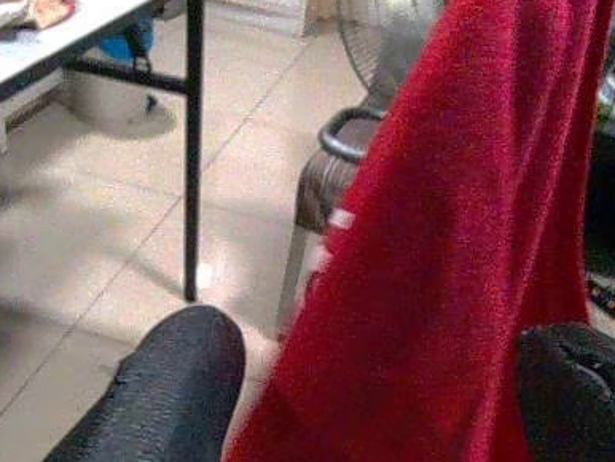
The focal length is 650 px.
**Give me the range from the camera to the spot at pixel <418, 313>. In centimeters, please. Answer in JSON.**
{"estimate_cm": 10.3}

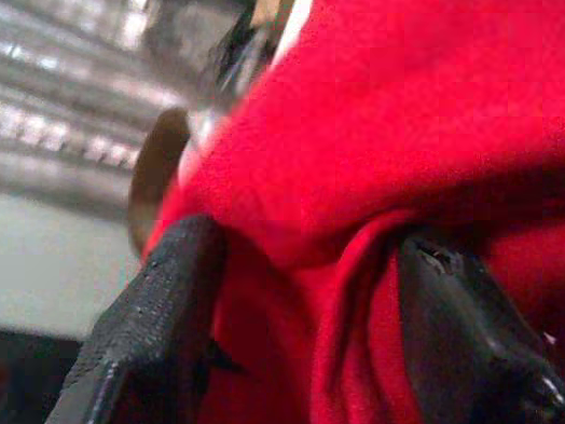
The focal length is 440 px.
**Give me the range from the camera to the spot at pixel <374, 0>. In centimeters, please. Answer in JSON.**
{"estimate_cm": 8.3}

